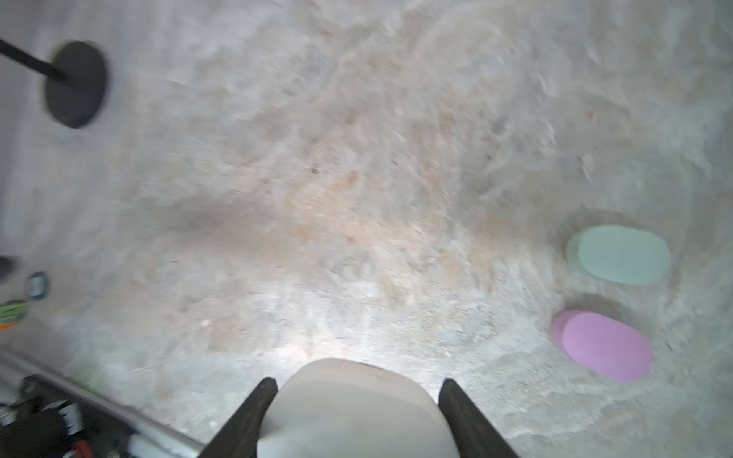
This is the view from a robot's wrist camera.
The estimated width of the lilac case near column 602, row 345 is 4.1 cm.
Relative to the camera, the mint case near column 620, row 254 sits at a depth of 20.1 cm.
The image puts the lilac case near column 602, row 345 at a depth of 20.0 cm.
